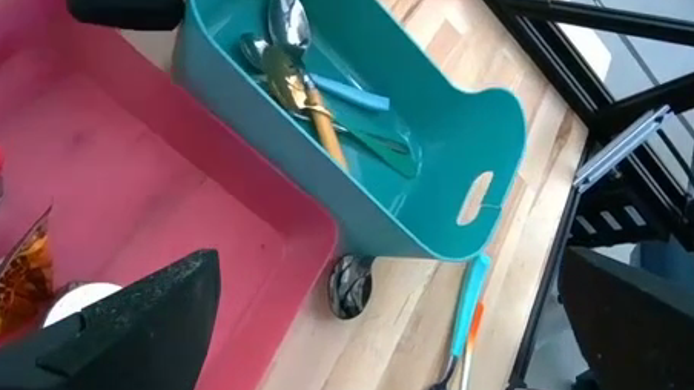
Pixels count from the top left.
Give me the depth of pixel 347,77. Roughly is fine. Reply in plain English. 48 cm, roughly.
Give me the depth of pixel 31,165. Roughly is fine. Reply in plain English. 32 cm, roughly.
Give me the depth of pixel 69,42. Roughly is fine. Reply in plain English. 33 cm, roughly.
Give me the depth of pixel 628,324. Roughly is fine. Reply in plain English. 8 cm, roughly.
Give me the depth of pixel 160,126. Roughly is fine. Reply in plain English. 36 cm, roughly.
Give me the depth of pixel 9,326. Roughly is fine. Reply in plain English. 27 cm, roughly.
